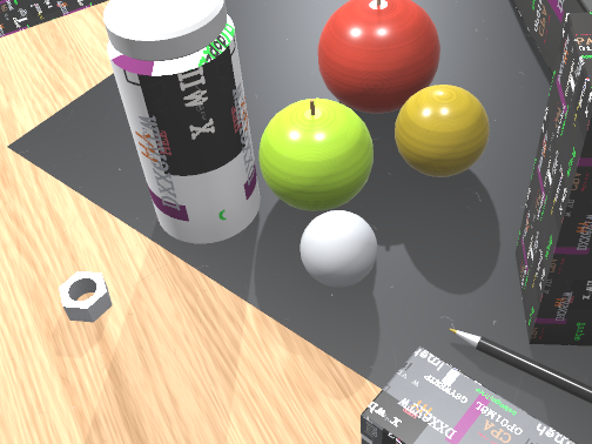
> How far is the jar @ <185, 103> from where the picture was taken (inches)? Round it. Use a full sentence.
From the viewpoint of this photo, the jar @ <185, 103> is 15 inches away.
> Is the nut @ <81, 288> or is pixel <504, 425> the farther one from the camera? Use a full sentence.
When the nut @ <81, 288> and pixel <504, 425> are compared by camera distance, the farther is the nut @ <81, 288>.
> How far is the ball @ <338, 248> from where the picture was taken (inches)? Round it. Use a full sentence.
Looking through the camera, the ball @ <338, 248> is about 16 inches away.
